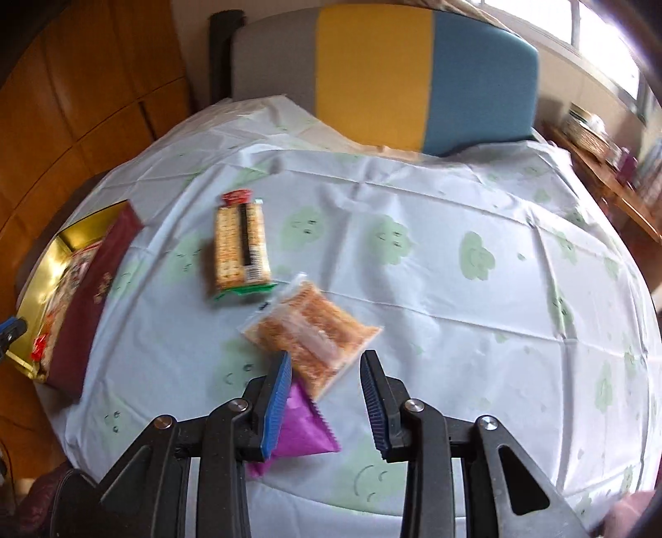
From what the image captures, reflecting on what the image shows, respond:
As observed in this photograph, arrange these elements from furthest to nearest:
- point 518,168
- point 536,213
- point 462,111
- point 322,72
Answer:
point 322,72 > point 462,111 > point 518,168 > point 536,213

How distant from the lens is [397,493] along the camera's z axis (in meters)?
0.128

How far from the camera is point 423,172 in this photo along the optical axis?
12.52 inches

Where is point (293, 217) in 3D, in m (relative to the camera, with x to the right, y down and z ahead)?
(-0.035, -0.081, 0.276)

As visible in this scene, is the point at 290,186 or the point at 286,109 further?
the point at 286,109

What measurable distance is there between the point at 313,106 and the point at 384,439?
943 mm

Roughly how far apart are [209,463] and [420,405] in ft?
0.220

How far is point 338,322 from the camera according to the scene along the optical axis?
0.183 metres

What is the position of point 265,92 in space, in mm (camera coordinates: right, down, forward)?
(-223, -731, 718)

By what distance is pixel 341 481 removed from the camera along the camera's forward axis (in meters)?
0.137

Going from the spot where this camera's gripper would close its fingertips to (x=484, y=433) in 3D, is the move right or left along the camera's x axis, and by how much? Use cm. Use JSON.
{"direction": "right", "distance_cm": 4.8}

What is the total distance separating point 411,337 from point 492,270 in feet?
0.412

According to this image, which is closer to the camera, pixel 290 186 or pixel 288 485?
pixel 288 485

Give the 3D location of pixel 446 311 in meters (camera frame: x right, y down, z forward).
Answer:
(0.106, 0.020, 0.205)

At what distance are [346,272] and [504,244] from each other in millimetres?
196

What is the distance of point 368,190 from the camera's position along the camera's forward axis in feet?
0.970

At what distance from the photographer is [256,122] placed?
0.514 metres

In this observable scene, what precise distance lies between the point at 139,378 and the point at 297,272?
18.3 cm

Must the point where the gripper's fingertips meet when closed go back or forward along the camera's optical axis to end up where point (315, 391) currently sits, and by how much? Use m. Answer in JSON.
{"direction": "forward", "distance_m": 0.031}

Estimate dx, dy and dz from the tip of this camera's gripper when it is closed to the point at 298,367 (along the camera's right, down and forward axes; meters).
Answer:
(-0.019, 0.016, 0.037)

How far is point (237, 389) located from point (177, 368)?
61 mm

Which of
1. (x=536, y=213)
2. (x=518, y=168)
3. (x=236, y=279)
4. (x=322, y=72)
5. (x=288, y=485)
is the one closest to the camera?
(x=288, y=485)

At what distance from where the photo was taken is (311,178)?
12.33 inches

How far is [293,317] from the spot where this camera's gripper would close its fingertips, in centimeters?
6.5

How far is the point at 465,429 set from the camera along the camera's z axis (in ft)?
0.216

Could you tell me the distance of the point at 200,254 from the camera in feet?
0.822
